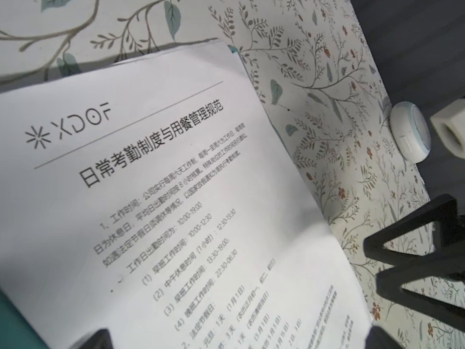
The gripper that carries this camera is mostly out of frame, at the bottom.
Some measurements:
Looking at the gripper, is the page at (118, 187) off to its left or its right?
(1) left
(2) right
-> 1
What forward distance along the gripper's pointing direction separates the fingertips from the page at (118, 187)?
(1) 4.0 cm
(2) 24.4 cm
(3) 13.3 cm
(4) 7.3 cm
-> 4
